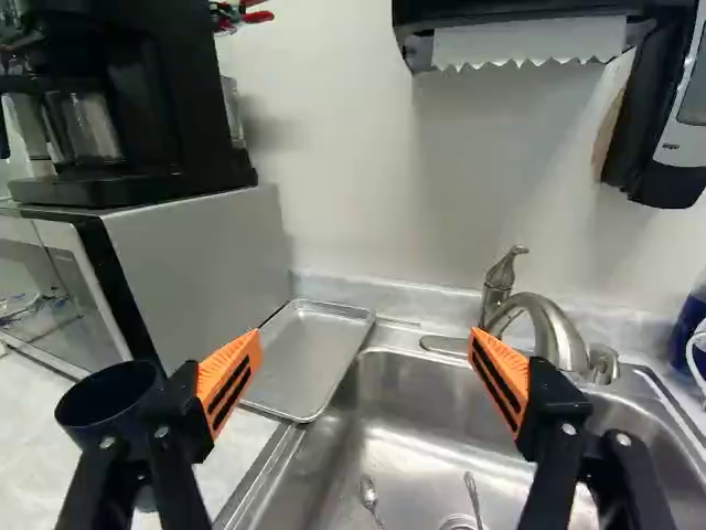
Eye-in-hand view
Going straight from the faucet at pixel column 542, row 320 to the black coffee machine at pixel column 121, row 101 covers 66.4 centimeters.
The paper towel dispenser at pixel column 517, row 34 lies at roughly 28.1 centimeters from the camera.
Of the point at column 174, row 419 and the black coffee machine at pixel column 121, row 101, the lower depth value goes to the point at column 174, row 419.
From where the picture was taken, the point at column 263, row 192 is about 54.6 centimeters away.
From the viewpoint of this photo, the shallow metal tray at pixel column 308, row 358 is 54.2 centimeters away.
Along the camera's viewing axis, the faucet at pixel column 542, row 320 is 31.8 centimeters out.
